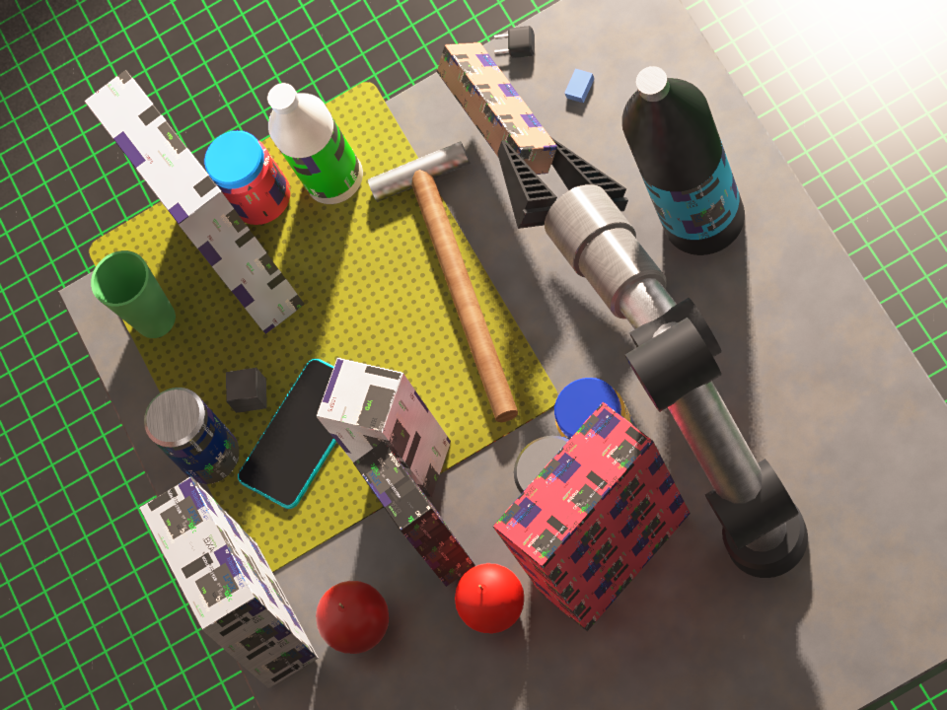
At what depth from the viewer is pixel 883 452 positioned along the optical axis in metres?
2.735

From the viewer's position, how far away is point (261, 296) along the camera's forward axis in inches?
113.78

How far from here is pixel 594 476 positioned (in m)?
2.569

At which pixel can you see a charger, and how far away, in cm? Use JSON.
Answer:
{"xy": [519, 41], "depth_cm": 299.4}

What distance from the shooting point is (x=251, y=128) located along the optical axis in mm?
3796

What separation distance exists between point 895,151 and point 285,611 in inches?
47.40

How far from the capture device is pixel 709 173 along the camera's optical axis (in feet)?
8.920

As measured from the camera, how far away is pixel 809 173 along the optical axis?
3563 mm

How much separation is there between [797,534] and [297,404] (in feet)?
1.858

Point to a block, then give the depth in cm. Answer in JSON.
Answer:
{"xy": [579, 86], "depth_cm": 296.6}

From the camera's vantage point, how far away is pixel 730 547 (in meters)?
2.698

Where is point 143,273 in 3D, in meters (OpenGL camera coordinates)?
(-0.357, 0.088, -2.938)

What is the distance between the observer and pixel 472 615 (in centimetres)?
271.6

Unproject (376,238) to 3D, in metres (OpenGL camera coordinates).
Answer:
(-0.106, 0.128, -2.965)

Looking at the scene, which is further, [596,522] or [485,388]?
[485,388]

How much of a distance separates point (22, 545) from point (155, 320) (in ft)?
2.596

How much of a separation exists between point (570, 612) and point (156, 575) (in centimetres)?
100.6

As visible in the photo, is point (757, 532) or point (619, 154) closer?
point (757, 532)

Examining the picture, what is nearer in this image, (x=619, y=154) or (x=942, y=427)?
(x=942, y=427)
